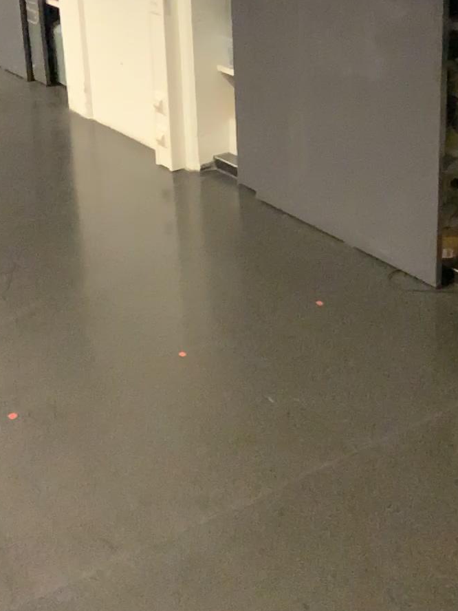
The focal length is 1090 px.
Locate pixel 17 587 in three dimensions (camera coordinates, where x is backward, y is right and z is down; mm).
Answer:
(-2300, -414, 549)

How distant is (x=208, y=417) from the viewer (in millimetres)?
2838

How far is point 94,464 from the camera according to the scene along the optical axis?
267 cm

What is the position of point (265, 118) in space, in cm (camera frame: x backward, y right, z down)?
(-403, 13, -69)

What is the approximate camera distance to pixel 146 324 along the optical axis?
10.9 ft

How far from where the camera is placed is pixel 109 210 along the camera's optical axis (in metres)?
4.15

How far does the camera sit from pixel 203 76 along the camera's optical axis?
4361 millimetres

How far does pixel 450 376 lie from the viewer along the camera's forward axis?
9.69 feet

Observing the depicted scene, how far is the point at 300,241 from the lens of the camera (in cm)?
383

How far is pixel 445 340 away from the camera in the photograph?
313 centimetres

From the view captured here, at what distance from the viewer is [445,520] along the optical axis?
2407mm

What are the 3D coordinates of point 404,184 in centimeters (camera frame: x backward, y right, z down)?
(-342, 55, -38)
